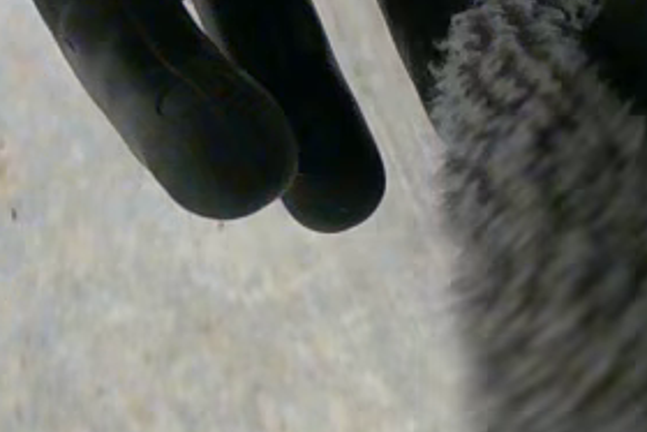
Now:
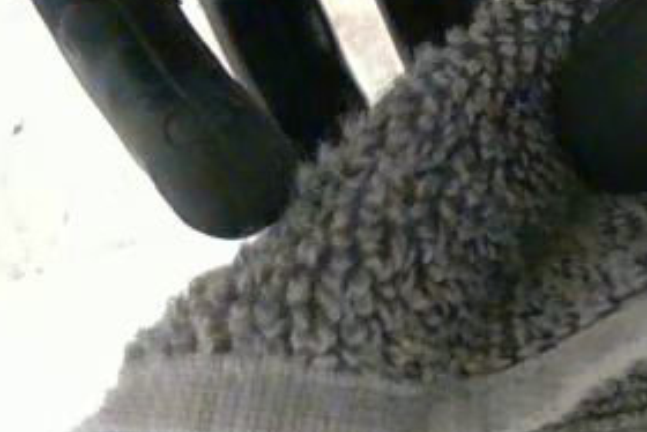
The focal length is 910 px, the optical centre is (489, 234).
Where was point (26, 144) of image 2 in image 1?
out of view
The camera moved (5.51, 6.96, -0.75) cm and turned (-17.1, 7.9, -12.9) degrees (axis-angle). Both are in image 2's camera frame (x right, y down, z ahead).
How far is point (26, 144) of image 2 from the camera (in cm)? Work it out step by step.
Same point in image 1: out of view, so can't triangulate
Depth ~ 59.1 cm
